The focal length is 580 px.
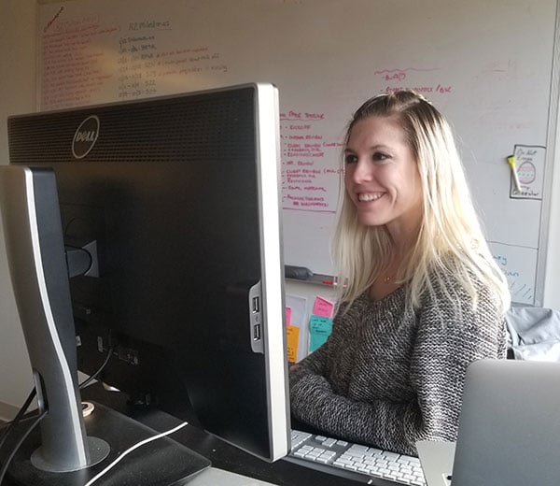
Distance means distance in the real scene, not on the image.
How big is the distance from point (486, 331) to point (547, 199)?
0.95 metres

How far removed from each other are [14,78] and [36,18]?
340 millimetres

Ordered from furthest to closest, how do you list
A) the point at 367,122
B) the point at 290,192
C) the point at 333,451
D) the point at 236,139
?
1. the point at 290,192
2. the point at 367,122
3. the point at 333,451
4. the point at 236,139

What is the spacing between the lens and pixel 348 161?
145cm

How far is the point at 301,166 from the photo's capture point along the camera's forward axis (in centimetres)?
229

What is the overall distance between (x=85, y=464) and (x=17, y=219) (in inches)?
14.7

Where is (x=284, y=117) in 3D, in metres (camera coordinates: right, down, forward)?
(0.02, -0.50, 2.31)

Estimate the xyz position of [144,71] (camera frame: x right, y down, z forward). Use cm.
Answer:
(-63, -79, 269)

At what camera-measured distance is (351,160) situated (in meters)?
1.44

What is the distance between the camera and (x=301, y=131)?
2.29 meters

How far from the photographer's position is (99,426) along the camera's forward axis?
977 millimetres

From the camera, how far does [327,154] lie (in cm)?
224

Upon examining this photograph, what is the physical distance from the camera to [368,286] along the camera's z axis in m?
1.48

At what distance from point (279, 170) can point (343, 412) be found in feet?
2.17

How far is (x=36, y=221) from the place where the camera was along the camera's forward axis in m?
0.75

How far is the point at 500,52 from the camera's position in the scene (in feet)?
6.15

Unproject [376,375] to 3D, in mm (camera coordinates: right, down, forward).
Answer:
(203, 277, 1221)

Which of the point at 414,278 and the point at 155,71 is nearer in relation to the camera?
the point at 414,278

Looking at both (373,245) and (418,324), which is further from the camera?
(373,245)

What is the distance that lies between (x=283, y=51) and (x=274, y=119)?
70.5 inches

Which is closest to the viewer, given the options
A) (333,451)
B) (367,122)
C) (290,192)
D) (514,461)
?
(514,461)

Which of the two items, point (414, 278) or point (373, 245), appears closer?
point (414, 278)

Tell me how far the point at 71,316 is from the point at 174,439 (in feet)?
0.94
